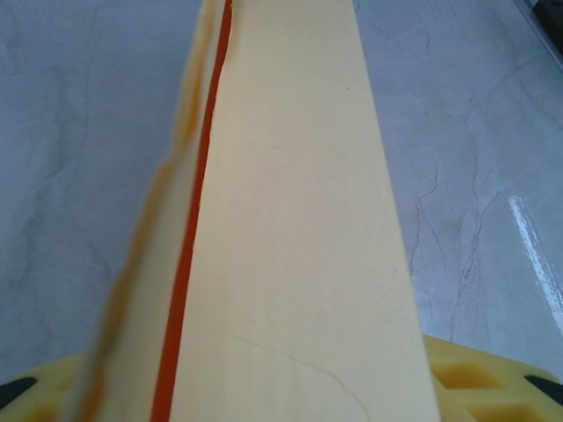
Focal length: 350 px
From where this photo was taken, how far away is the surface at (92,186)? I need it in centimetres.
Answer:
I'd say 18 cm.
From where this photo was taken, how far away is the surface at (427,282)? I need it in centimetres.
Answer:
I'd say 17 cm.
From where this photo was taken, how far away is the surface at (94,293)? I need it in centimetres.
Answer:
I'd say 15 cm.
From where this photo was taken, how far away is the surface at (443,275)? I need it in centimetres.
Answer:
I'd say 18 cm.
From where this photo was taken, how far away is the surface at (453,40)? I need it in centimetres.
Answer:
I'd say 30 cm.
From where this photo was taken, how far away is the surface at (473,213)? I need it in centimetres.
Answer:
I'd say 20 cm.
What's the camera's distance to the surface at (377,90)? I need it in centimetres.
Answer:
Roughly 25 cm.
